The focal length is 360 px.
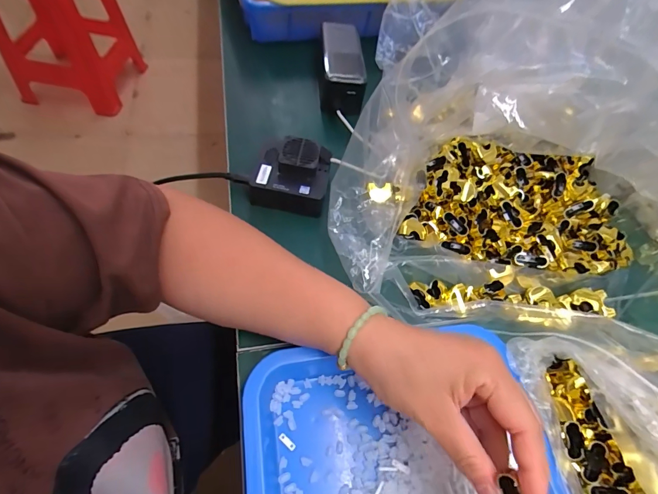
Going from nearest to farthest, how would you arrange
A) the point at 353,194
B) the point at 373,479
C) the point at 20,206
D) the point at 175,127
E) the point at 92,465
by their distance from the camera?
the point at 20,206, the point at 92,465, the point at 373,479, the point at 353,194, the point at 175,127

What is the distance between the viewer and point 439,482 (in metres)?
0.265

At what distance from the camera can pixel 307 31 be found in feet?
1.801

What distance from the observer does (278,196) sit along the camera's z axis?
0.376 m

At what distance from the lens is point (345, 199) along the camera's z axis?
34.9cm

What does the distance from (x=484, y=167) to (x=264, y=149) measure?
0.244 metres

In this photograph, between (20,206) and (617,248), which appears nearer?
(20,206)

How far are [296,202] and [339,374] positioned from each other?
17.6 cm

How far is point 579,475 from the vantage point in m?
0.272

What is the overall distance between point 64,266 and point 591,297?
45.2 centimetres

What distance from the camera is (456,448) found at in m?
0.216

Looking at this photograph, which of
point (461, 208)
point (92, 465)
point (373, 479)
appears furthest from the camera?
point (461, 208)

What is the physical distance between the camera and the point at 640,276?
385 mm

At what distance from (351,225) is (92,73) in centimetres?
155.3

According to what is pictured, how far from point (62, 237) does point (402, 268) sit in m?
0.268

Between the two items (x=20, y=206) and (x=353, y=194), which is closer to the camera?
(x=20, y=206)

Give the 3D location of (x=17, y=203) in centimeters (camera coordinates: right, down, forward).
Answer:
(-17.3, -2.4, 20.2)

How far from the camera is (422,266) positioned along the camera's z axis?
35.6cm

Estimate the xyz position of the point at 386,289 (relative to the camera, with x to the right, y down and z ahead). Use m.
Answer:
(0.053, 0.039, 0.335)

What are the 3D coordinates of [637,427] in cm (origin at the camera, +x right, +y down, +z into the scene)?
(23.1, 13.5, 27.1)

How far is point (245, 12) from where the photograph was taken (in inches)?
20.07

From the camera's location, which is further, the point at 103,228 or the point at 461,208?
the point at 461,208

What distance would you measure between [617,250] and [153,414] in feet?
1.539
